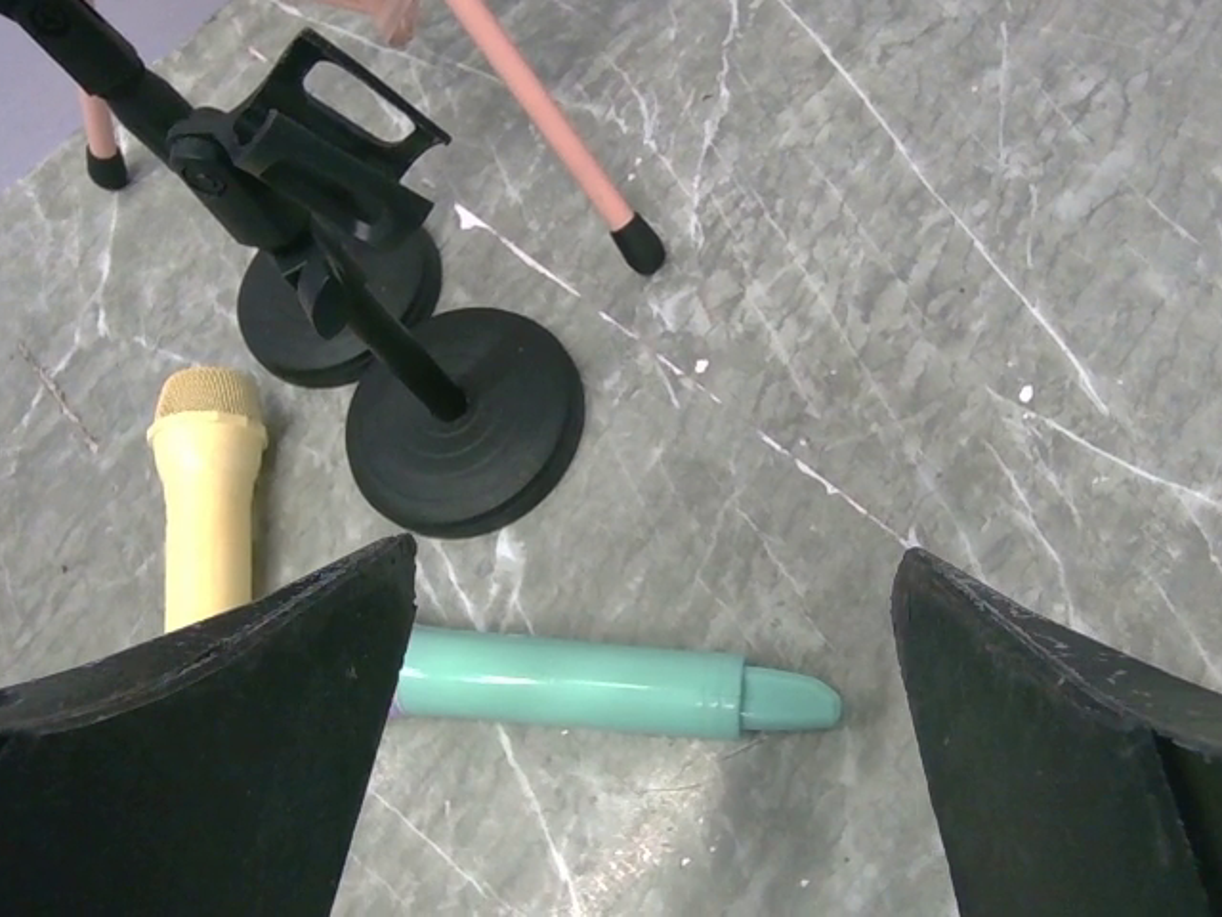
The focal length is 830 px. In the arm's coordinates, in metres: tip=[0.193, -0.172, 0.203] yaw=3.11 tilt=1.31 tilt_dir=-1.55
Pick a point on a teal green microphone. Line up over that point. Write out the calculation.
Teal green microphone: pixel (476, 677)
Going straight down, the gripper lands at: (748, 695)
Offset right in the picture ≈ -0.104 m
Offset up in the picture ≈ 0.007 m
Picture right, in the arm's axes = (cos(yaw), sin(yaw)) = (cos(3.11), sin(3.11)) = (-1.000, 0.032)
Picture up, in the arm's axes = (-sin(yaw), cos(yaw)) = (-0.032, -1.000)
Move = offset right * picture right + offset up * picture up = -0.104 * (-1.000, 0.032) + 0.007 * (-0.032, -1.000) = (0.104, -0.010) m
Goal = tip + move = (0.193, -0.172) + (0.104, -0.010) = (0.297, -0.182) m
Distance to move = sqrt(0.104^2 + (-0.010)^2) = 0.104 m
Lined up before the move (within 0.02 m)? 0.104 >= 0.02, so no
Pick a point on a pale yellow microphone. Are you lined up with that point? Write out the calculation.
Pale yellow microphone: pixel (207, 434)
Going straight down, the gripper lands at: (748, 695)
Offset right in the picture ≈ -0.241 m
Offset up in the picture ≈ 0.114 m
Picture right, in the arm's axes = (cos(yaw), sin(yaw)) = (cos(3.11), sin(3.11)) = (-1.000, 0.032)
Picture up, in the arm's axes = (-sin(yaw), cos(yaw)) = (-0.032, -1.000)
Move = offset right * picture right + offset up * picture up = -0.241 * (-1.000, 0.032) + 0.114 * (-0.032, -1.000) = (0.237, -0.122) m
Goal = tip + move = (0.193, -0.172) + (0.237, -0.122) = (0.430, -0.294) m
Distance to move = sqrt(0.237^2 + (-0.122)^2) = 0.267 m
Lined up (within 0.02 m)? 0.267 >= 0.02, so no
